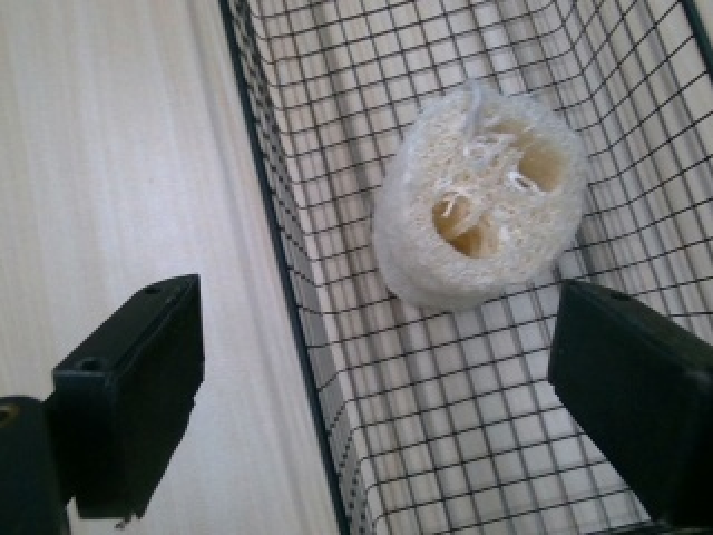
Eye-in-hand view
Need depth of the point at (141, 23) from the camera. 25.3 centimetres.
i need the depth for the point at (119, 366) 6.3 centimetres.
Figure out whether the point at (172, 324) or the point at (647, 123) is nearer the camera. The point at (172, 324).
